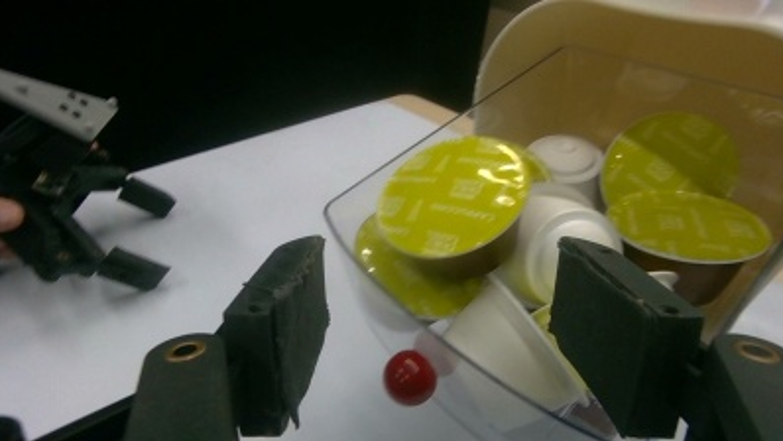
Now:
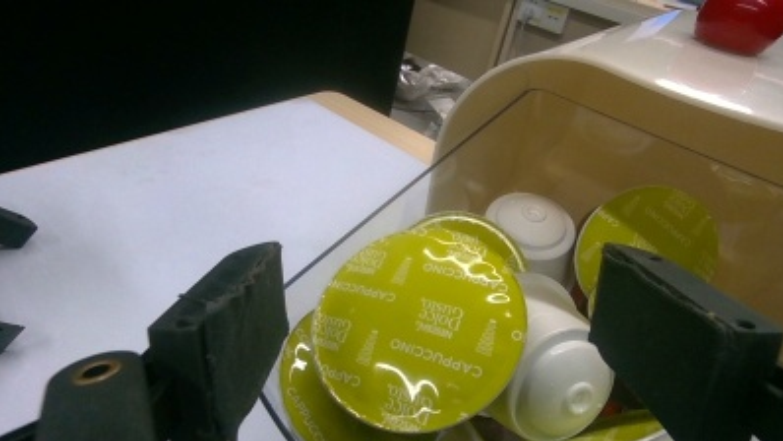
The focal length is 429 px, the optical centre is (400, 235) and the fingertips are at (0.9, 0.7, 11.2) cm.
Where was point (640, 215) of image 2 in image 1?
[658, 139]
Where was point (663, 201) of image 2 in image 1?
[680, 125]
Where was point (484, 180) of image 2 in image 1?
[525, 127]
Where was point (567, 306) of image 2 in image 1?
[581, 201]
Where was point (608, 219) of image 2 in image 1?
[629, 144]
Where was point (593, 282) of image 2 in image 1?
[616, 198]
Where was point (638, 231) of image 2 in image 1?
[657, 152]
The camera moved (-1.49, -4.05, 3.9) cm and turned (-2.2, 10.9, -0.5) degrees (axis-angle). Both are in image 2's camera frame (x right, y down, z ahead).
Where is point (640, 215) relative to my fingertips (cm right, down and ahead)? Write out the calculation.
Same point in image 1: (658, 139)
Lens distortion: small
Without the rotation = (658, 139) rotated by (2.2, -10.9, 0.5) degrees = (560, 133)
Parallax in y = 133 - 215 = -82 px
Pixels from centre = 133 - 235 = -102 px
Depth = (focal length · move down - pixels from centre · move ahead) / parallax = (429 · (-4.05) - (-102) · 3.9) / (-82) = (-1737.45 - (-397.8)) / (-82) = -1339.65 / (-82) = 16.3 cm
Right of the camera = (x - centre x) · depth / focal length = (640 - 400) · 16.3 / 429 = 9.1 cm
Down from the camera = (y - centre y) · depth / focal length = (215 - 235) · 16.3 / 429 = -0.8 cm
From the fingertips = (right, down, depth) - fingertips = (9.1, -0.8, 16.3) - (0.9, 0.7, 11.2) = (8.2, -1.5, 5.1) cm
Between the fingers? no
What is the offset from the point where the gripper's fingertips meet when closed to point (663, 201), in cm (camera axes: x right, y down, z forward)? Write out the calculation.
Same point in image 1: (680, 125)
Lens distortion: small
Without the rotation = (680, 125) rotated by (2.2, -10.9, 0.5) degrees = (578, 121)
Parallax in x = 578 - 663 = -85 px
Pixels from centre = 578 - 400 = 178 px
Depth = (focal length · move right - pixels from centre · move ahead) / parallax = (429 · (-1.49) - 178 · 3.9) / (-85) = (-639.21 - 694.2) / (-85) = -1333.41 / (-85) = 15.7 cm
Right of the camera ≈ 9.8 cm
Down from the camera ≈ -1.3 cm
From the fingertips = (right, down, depth) - fingertips = (9.8, -1.3, 15.7) - (0.9, 0.7, 11.2) = (8.9, -2.0, 4.5) cm
Between the fingers? no
